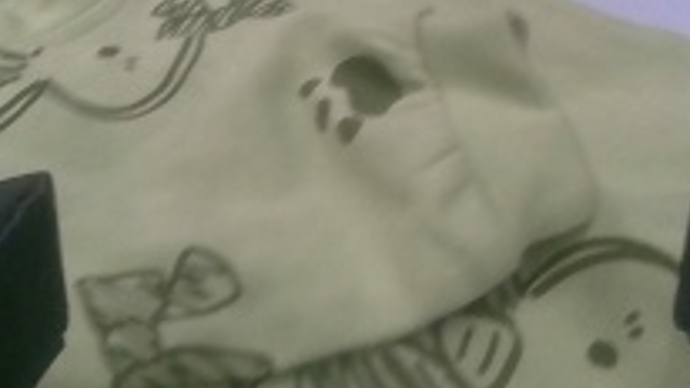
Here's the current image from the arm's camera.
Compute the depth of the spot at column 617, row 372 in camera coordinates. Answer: Estimated at 13.9 cm.
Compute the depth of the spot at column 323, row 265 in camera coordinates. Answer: Estimated at 14.2 cm.
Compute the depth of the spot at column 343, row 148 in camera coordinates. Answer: Estimated at 15.6 cm.
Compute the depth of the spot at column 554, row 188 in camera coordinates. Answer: Estimated at 14.1 cm.
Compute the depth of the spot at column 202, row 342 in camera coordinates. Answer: Estimated at 13.2 cm.
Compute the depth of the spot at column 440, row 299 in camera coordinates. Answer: Estimated at 13.6 cm.
